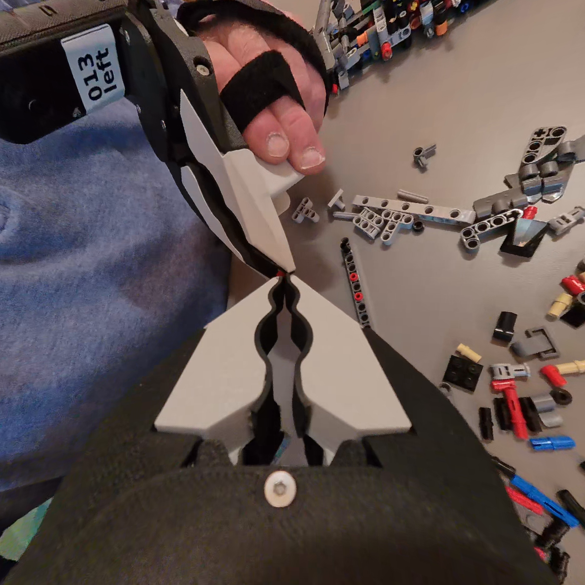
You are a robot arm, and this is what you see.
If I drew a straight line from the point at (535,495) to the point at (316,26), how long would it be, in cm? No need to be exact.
39cm
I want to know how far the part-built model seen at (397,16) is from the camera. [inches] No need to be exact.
9in
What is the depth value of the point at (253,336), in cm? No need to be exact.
9cm
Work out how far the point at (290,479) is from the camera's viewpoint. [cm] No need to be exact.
5cm
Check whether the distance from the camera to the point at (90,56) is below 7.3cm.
no
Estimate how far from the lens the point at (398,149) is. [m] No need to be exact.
0.22m
